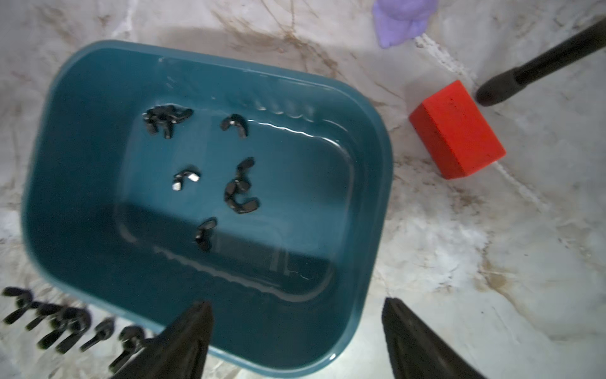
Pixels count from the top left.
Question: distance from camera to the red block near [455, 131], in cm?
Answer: approximately 14.5 centimetres

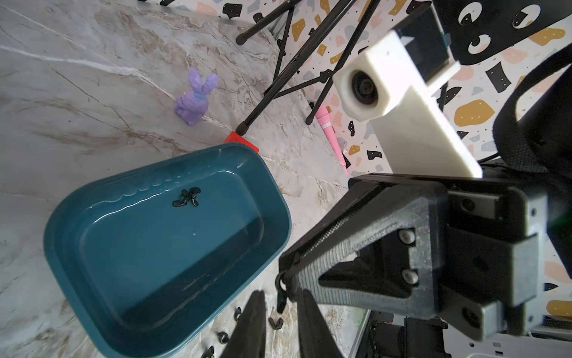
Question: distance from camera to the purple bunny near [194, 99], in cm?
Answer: approximately 28.5 centimetres

